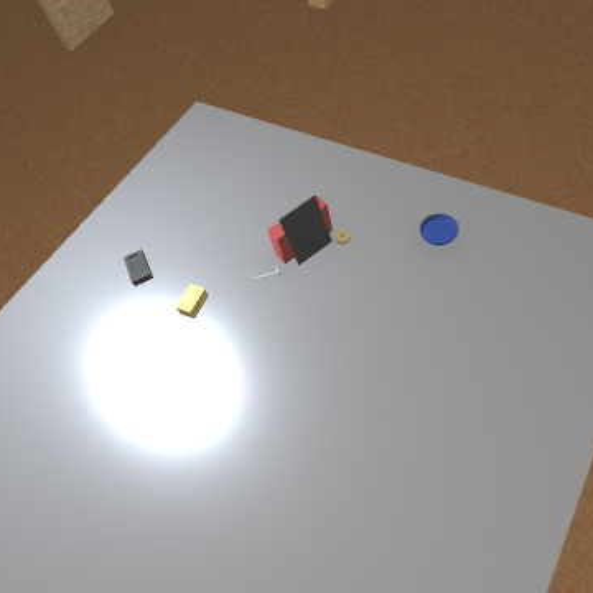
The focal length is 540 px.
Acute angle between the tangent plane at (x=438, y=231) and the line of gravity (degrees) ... 89°
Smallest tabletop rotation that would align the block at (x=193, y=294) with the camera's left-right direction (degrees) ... 65°
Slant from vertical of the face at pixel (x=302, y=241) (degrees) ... 13°
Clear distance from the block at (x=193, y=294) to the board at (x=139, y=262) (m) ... 0.110 m
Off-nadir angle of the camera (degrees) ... 34°
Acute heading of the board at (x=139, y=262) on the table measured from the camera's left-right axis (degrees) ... 66°
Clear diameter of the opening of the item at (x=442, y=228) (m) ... 0.076 m
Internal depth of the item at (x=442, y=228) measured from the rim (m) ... 0.012 m
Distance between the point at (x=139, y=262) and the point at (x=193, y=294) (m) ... 0.182 m
